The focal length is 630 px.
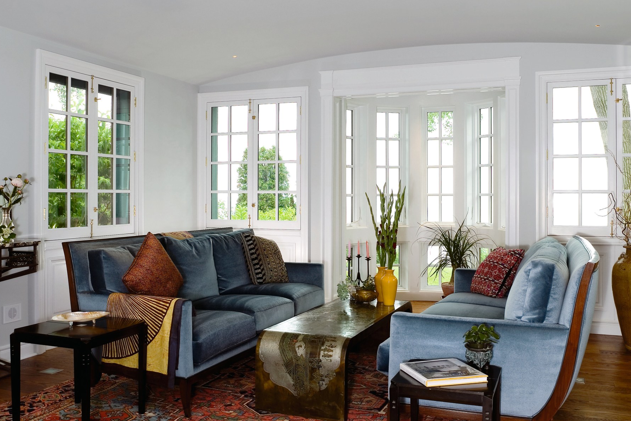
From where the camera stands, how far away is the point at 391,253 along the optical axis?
20.1ft

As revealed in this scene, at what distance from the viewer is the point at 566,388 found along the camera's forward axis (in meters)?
2.69

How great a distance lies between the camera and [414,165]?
7.63 m

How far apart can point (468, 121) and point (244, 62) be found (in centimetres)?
283

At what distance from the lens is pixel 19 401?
3064mm

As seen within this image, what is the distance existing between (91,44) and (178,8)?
1.03 metres

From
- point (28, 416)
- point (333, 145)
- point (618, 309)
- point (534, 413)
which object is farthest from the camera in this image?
point (333, 145)

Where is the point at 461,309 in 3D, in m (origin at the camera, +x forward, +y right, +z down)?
(3.94, 0.92, 0.62)

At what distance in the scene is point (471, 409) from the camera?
2742mm

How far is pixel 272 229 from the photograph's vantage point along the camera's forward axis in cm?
650

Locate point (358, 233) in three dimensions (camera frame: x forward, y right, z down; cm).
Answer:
(750, 52, 28)

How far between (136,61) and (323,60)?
5.97 ft

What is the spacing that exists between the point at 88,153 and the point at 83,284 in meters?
1.79

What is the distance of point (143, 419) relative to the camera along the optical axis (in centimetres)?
327

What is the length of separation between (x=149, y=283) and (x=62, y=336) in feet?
2.97

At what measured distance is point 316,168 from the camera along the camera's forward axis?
6.36 m

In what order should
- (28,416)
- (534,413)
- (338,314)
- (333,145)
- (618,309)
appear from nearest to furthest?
(534,413) → (28,416) → (338,314) → (618,309) → (333,145)

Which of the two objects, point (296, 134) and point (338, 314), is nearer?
point (338, 314)

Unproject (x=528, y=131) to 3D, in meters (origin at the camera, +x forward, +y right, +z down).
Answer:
(5.68, 1.91, -0.71)

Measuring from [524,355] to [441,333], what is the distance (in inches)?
14.4

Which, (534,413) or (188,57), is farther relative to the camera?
(188,57)

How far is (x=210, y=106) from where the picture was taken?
6769 mm

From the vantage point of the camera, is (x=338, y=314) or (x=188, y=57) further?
(x=188, y=57)
